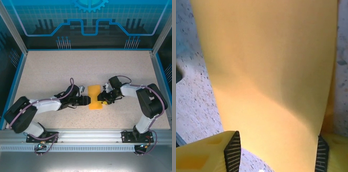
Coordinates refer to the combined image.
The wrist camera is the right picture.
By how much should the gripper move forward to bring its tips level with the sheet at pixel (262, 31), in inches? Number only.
0.7
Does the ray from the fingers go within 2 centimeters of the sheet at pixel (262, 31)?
No
